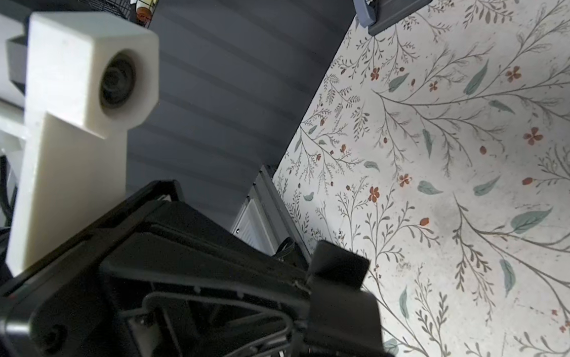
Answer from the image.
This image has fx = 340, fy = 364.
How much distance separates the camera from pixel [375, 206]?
It's roughly 39.5 cm from the lens.

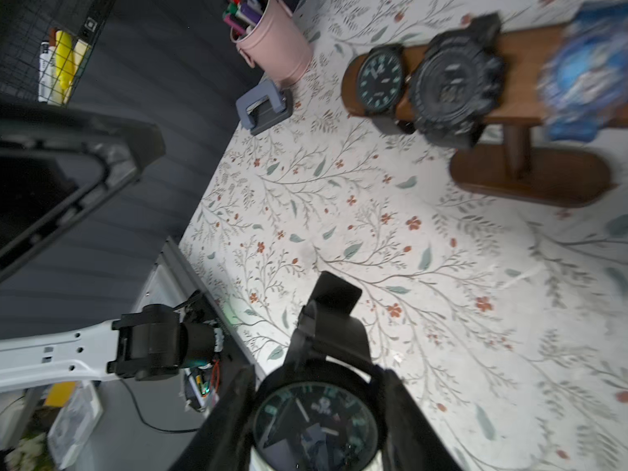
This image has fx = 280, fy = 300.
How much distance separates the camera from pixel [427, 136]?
It's roughly 18.3 cm from the lens.

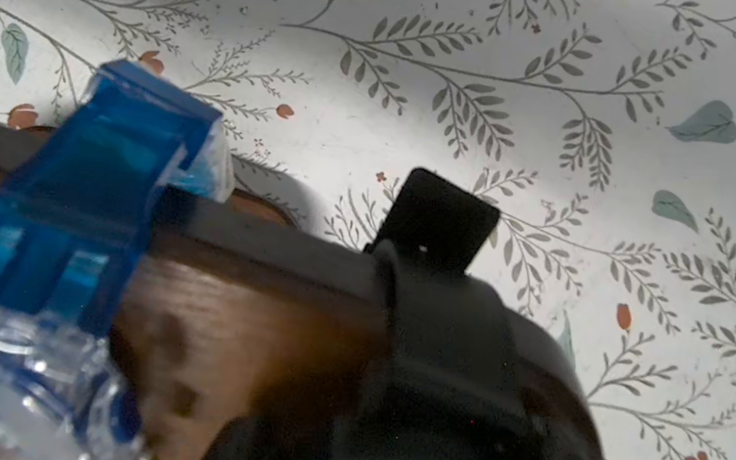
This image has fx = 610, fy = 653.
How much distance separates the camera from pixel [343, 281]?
It's roughly 10.0 cm from the lens.

